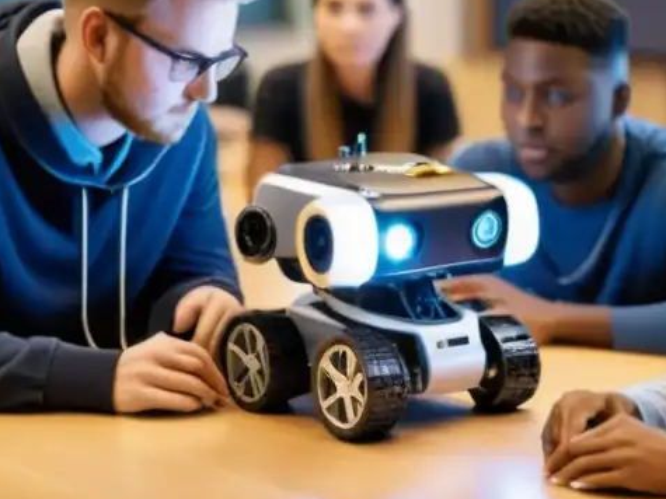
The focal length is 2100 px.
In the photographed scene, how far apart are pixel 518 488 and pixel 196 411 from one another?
0.51m

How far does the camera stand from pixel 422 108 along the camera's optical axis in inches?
188

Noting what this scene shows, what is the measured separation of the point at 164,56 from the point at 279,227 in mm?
280

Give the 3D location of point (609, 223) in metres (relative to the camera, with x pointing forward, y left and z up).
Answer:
(3.12, -0.41, 0.04)

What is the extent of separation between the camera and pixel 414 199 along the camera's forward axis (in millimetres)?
2418

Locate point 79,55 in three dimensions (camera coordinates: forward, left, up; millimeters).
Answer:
(2654, 318, 244)

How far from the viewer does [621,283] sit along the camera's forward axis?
3.13m

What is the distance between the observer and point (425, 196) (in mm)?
2433

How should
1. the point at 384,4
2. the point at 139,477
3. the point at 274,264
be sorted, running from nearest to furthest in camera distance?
the point at 139,477
the point at 274,264
the point at 384,4

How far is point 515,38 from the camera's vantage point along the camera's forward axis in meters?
3.21

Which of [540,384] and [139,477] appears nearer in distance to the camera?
[139,477]

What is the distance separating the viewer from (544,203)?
3.18 metres

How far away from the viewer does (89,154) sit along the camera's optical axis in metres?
2.72

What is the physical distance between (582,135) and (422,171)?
25.4 inches

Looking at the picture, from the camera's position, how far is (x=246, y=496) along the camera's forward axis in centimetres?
223

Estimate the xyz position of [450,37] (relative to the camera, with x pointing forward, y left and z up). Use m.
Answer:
(9.11, -0.51, 0.92)

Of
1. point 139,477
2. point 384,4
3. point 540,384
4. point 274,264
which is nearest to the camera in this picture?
point 139,477

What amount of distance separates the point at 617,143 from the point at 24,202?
3.09 ft

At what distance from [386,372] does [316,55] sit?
8.07 ft

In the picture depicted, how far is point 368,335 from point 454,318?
0.13 metres

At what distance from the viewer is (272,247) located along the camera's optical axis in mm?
2484

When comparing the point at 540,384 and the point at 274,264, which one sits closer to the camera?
the point at 540,384

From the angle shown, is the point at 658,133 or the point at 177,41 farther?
the point at 658,133
